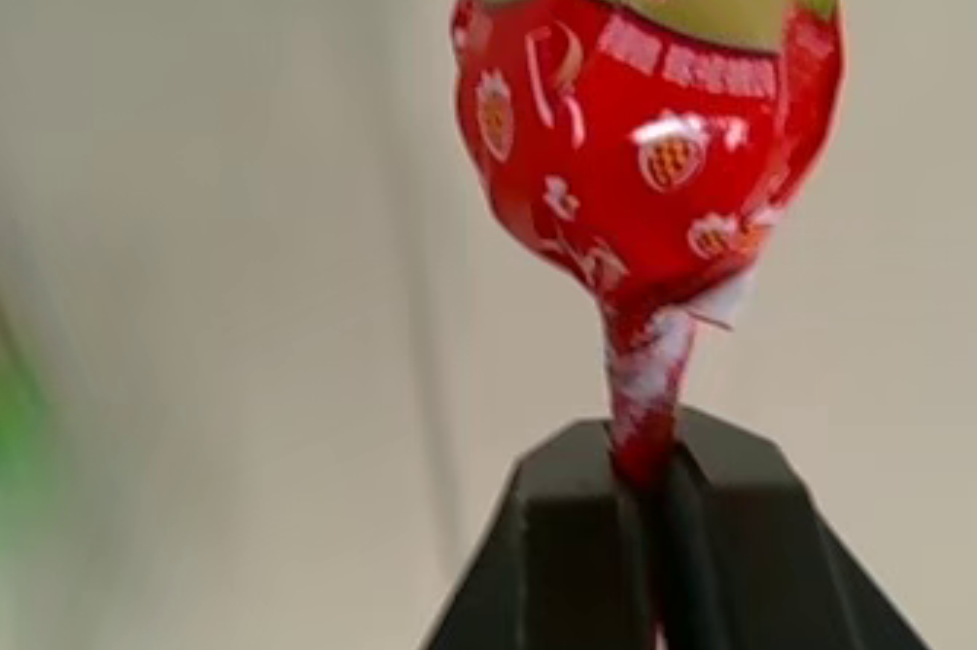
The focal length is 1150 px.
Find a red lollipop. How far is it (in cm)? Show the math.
Location: (648, 24)
Edge pixels: (458, 72), (769, 226)
Apparent span = √((769 - 458)² + (226 - 72)²) = 347 px
Actual span ≈ 2.5 cm
Distance = focal length · actual span / apparent span = 1150 · 2.5 / 347 = 8.3 cm
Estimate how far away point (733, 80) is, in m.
0.078
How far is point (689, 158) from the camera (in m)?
0.078
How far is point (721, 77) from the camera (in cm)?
7.8
